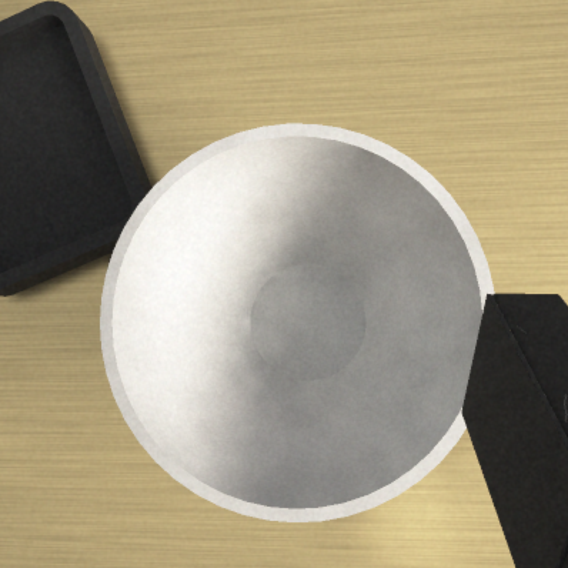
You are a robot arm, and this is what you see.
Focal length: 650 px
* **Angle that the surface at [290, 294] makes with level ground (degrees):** 0
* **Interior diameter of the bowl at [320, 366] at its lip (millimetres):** 91
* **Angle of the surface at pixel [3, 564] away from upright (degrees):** 90
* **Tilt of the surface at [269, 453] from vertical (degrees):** 29
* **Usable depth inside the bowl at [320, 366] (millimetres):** 48
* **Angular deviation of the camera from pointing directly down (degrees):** 8
